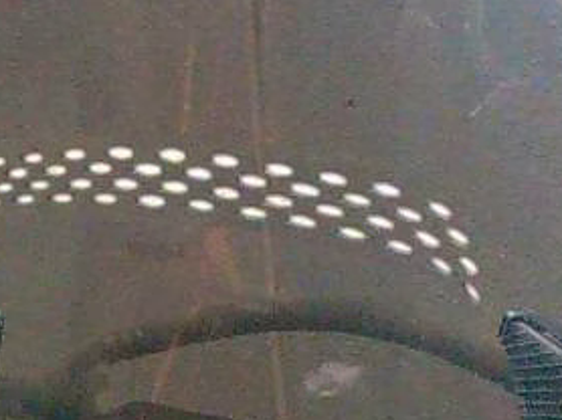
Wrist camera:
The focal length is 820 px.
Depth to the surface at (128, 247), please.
35.6cm
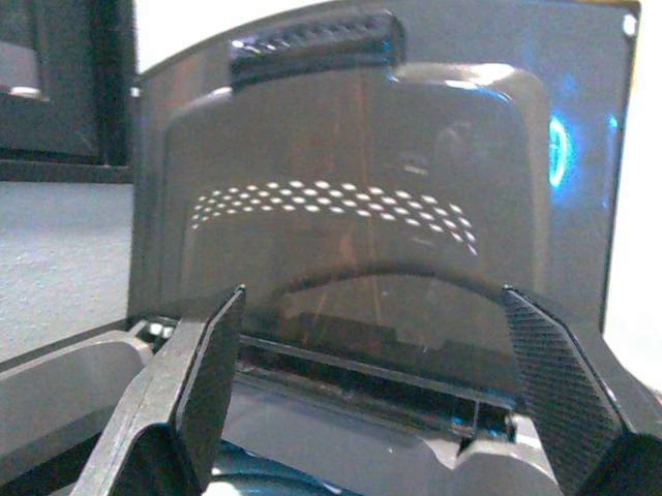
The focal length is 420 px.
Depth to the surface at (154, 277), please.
45.5cm
